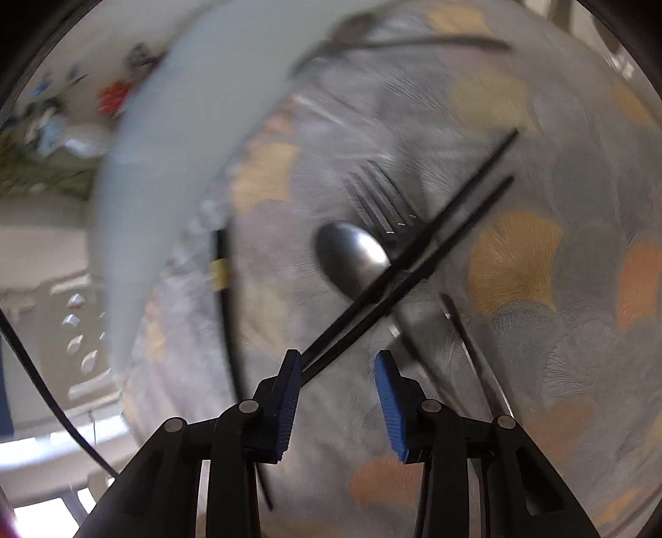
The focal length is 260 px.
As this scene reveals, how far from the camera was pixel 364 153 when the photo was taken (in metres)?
0.12

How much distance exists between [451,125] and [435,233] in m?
0.06

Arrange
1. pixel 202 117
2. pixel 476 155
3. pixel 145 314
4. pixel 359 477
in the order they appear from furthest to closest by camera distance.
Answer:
pixel 145 314 → pixel 202 117 → pixel 359 477 → pixel 476 155

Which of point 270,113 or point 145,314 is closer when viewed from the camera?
point 270,113

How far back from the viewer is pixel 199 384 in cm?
19.1

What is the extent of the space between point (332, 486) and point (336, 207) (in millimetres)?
188

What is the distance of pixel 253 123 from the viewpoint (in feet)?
0.53

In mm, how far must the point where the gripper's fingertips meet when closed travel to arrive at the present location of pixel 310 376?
26

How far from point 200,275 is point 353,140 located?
0.15m

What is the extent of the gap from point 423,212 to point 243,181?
0.12 m

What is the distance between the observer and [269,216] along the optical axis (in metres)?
0.15

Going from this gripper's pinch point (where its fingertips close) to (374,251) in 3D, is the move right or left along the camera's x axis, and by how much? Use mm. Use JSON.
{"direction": "right", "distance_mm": 20}

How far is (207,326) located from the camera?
0.18 metres

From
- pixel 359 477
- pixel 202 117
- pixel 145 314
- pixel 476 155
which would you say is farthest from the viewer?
pixel 145 314

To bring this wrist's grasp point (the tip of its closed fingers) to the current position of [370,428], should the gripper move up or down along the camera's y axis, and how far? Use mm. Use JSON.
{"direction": "down", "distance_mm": 43}

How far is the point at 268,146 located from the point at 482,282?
0.509ft

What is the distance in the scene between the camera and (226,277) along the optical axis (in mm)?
168

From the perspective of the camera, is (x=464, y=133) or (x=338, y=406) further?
(x=338, y=406)

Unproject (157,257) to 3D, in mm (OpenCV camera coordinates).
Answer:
(-182, -37, 218)

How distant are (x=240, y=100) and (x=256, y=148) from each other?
0.262 feet

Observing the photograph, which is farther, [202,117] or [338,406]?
[202,117]

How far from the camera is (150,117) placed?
0.846 feet

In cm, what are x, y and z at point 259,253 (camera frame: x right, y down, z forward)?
(-4.6, -2.6, 15.5)

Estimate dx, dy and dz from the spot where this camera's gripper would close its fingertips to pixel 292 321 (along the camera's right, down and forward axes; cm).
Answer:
(-2.4, -2.0, 2.0)

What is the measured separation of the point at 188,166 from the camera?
19.6 cm

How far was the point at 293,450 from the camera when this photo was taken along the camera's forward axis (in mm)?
156

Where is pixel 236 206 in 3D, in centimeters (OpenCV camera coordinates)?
(-6.7, -6.1, 16.1)
